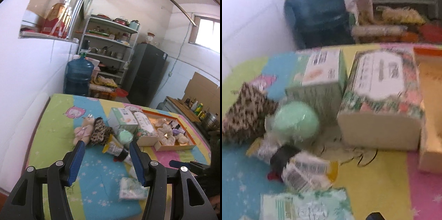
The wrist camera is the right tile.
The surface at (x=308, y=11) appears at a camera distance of 0.939 m.
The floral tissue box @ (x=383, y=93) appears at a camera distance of 0.215 m.
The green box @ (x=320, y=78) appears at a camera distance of 0.246 m.
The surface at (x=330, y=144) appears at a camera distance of 0.253 m.
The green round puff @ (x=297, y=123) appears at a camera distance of 0.218 m.
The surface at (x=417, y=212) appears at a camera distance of 0.173 m.
